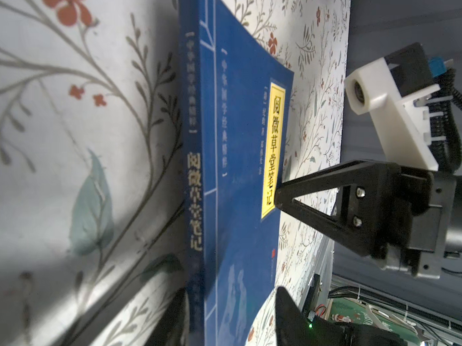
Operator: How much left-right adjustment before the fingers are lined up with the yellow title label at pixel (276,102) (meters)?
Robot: 0.032 right
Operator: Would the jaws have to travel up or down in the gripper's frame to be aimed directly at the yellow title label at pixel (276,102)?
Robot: up
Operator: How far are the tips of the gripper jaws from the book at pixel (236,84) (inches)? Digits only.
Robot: 3.4
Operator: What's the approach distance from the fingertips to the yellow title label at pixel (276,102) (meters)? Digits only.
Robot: 0.098
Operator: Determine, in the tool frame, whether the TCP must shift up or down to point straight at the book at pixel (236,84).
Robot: up
